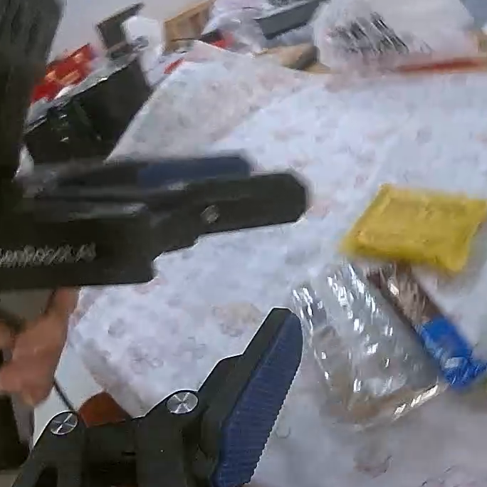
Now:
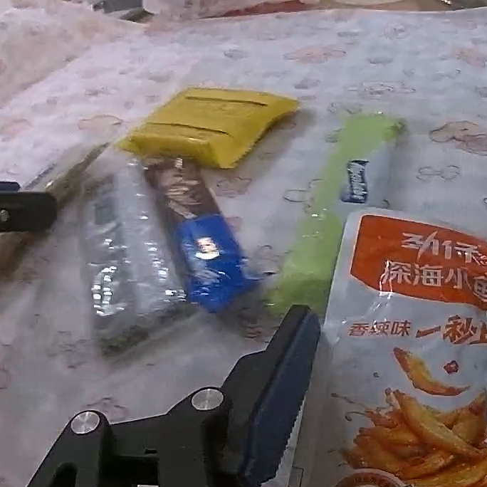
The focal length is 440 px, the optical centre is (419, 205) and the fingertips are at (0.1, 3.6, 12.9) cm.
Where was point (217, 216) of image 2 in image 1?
[443, 318]
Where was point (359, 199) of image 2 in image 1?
out of view
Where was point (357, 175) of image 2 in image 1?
out of view
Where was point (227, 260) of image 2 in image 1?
[459, 354]
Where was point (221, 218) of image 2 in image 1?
[445, 319]
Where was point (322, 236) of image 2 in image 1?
out of view
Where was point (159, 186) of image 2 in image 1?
[391, 292]
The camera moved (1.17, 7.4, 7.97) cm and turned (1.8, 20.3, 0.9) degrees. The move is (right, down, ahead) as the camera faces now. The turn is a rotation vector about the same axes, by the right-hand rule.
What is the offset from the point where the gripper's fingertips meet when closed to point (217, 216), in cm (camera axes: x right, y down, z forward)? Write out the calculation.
Same point in image 1: (443, 318)
Lens distortion: large, but it has little effect on this depth
Without the rotation = (443, 318) rotated by (-1.8, -20.3, -0.9) degrees = (285, 339)
Shift in y = 339 - 216 = 123 px
Pixels from centre = 339 - 205 = 134 px
Depth = (focal length · move down - pixels from centre · move ahead) / shift = (440 · 7.4 - 134 · 7.97) / 123 = (3256 - 1067.98) / 123 = 2188.02 / 123 = 17.8 cm
Right of the camera ≈ -8.8 cm
Down from the camera ≈ 0.5 cm
From the fingertips = (right, down, depth) - fingertips = (-8.8, 0.5, 17.8) - (0.1, 3.6, 12.9) = (-8.9, -3.1, 4.9) cm
If I closed now, would that point be between the fingertips? no
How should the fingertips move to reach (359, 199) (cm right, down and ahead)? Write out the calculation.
Same point in image 1: out of view, so can't triangulate
Estimated depth ≈ 18.1 cm
Right of the camera = (x - centre x) · depth / focal length = (359 - 419) · 18.1 / 440 = -2.5 cm
Down from the camera = (y - centre y) · depth / focal length = (199 - 205) · 18.1 / 440 = -0.2 cm
From the fingertips = (right, down, depth) - fingertips = (-2.5, -0.2, 18.1) - (0.1, 3.6, 12.9) = (-2.6, -3.8, 5.2) cm
If I closed now, would that point be between the fingertips? no
